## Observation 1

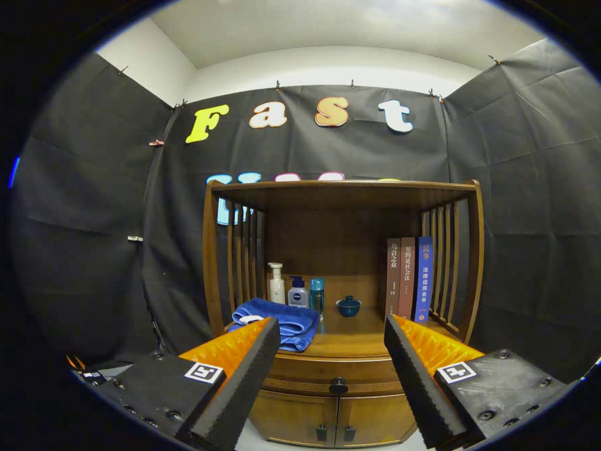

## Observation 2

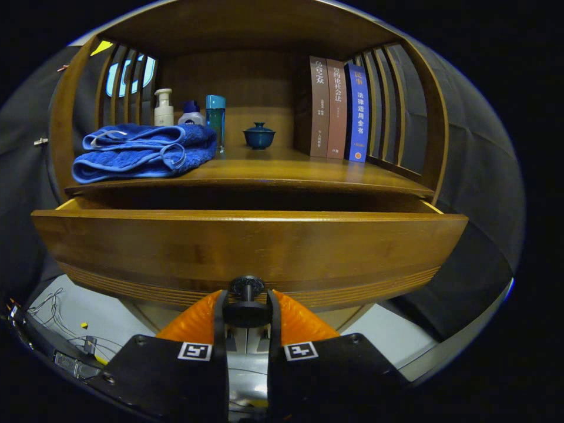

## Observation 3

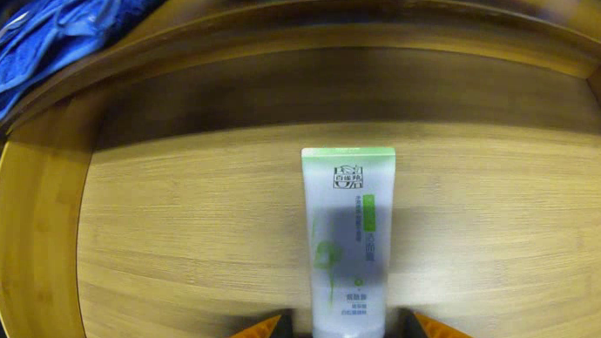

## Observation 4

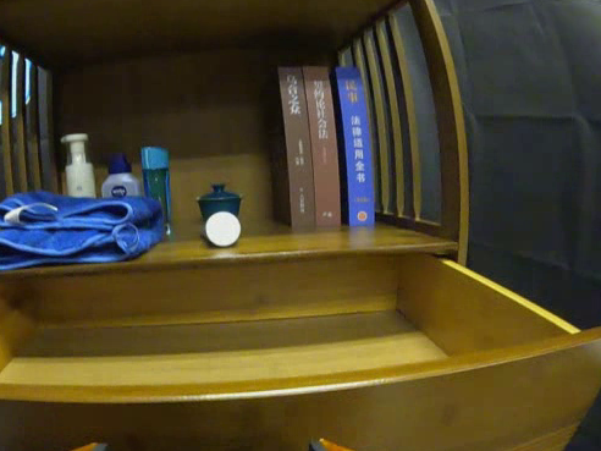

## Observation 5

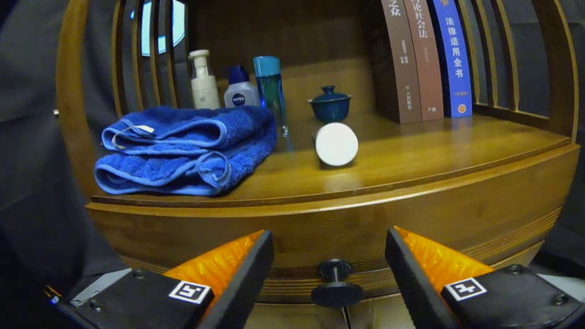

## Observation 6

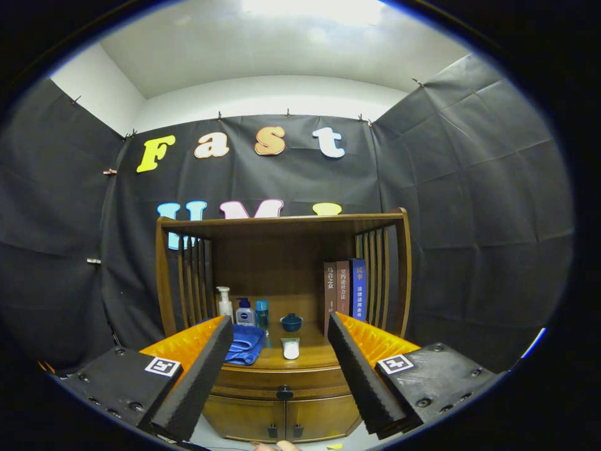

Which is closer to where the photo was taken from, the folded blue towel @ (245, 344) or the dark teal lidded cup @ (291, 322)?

the folded blue towel

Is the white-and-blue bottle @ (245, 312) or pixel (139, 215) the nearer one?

the white-and-blue bottle @ (245, 312)

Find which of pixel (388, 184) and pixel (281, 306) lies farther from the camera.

pixel (388, 184)

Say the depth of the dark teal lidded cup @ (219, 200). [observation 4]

56.9 centimetres

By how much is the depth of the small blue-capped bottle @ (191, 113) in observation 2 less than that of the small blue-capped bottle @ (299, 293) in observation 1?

28.1 centimetres

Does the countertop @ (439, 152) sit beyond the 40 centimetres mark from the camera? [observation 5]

nope

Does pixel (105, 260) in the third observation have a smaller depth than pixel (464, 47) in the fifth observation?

yep

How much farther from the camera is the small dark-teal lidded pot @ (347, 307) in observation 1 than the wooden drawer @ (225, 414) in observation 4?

42.5 centimetres

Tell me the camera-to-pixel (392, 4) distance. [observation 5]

24.3 centimetres

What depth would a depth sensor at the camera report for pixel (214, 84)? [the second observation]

37.6 centimetres

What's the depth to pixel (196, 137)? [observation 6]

122.3 centimetres

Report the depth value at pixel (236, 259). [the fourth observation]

35.7 centimetres

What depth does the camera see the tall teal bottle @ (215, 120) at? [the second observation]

31.9 centimetres

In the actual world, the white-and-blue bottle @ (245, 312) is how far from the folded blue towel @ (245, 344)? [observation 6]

18.6 centimetres

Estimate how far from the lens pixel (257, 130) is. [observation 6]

133.5 centimetres

